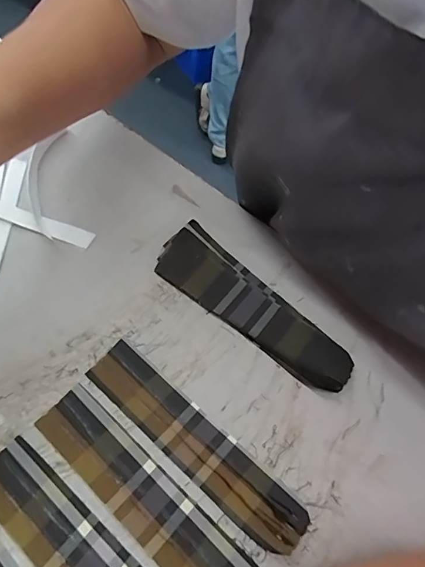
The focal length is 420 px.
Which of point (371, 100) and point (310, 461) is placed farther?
point (310, 461)

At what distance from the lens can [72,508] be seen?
0.692 feet

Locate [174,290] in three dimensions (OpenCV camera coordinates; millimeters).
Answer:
(-26, 5, 289)

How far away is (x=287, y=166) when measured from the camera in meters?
0.23

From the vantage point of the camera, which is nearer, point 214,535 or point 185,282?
point 214,535

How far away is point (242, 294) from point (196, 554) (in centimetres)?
15.0

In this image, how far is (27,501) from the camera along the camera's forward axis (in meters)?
0.21

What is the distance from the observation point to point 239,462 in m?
0.23

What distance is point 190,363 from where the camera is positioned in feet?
0.86

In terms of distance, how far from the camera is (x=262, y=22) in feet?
0.77

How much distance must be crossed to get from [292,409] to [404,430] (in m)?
0.07

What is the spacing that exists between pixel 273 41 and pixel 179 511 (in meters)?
0.25

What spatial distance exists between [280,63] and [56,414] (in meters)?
0.23

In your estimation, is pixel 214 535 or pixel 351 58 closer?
pixel 351 58

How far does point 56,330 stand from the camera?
0.871ft

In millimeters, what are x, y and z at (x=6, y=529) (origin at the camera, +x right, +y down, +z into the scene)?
(-100, 119, 203)

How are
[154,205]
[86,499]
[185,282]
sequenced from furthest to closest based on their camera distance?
[154,205], [185,282], [86,499]

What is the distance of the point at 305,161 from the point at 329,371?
12.5 cm

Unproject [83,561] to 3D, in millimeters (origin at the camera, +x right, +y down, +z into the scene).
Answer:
(-61, 131, 199)

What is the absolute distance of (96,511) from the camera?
21.1 centimetres

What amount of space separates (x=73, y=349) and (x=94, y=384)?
1.06 inches

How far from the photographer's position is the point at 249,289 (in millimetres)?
291

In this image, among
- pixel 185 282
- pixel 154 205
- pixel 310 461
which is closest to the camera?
pixel 310 461
